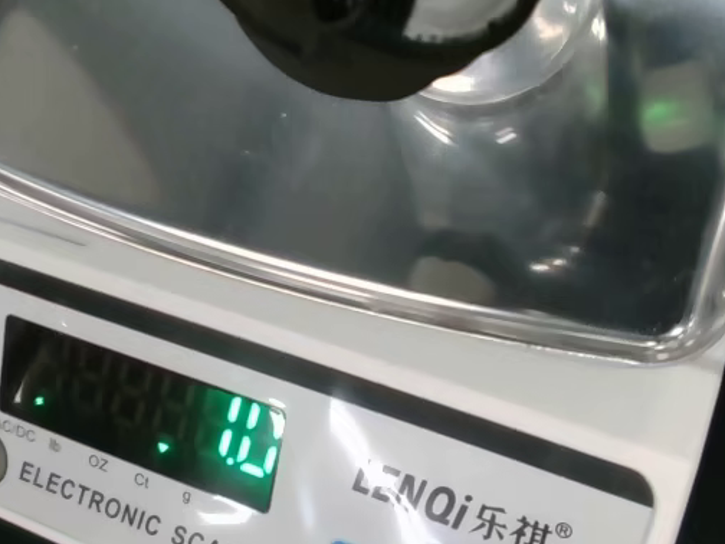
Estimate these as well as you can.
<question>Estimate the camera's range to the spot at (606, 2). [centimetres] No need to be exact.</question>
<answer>About 18 cm.</answer>
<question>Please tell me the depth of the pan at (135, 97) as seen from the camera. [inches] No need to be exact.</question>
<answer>About 8 in.</answer>
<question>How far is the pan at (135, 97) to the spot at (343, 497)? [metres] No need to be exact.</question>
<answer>About 0.10 m.</answer>
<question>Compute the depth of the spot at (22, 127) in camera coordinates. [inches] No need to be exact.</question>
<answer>About 8 in.</answer>
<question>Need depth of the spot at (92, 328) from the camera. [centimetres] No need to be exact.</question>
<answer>About 21 cm.</answer>
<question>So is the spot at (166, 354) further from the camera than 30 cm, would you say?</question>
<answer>No.</answer>
